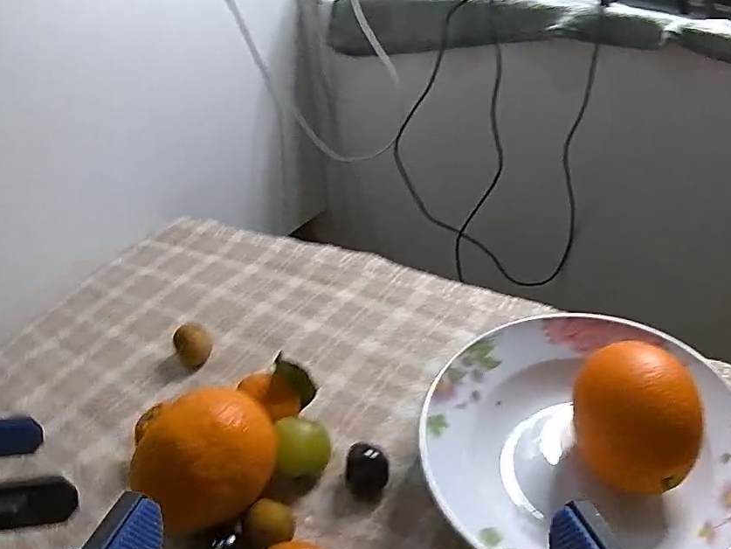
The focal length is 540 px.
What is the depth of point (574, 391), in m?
0.24
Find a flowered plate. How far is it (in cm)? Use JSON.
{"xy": [500, 465], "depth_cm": 26.0}
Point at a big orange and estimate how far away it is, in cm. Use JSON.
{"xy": [636, 398], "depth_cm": 20.9}
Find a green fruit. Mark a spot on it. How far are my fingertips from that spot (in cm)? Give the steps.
Where the fingertips would meet: pixel (356, 504), depth ≈ 12.9 cm
Green fruit: pixel (306, 449), depth ≈ 26.4 cm
Forward = object depth − fingertip depth = 26.4 − 12.9 = 13.5 cm
Right of the fingertips ≈ -2.4 cm
Down from the fingertips ≈ 1.0 cm
Straight-line distance = √(forward² + right² + down²) = √(13.5² + (-2.4)² + 1.0²) = 13.7 cm
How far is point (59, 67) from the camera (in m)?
0.39
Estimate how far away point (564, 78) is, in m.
0.48
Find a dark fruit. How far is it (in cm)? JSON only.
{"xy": [369, 469], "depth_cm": 25.8}
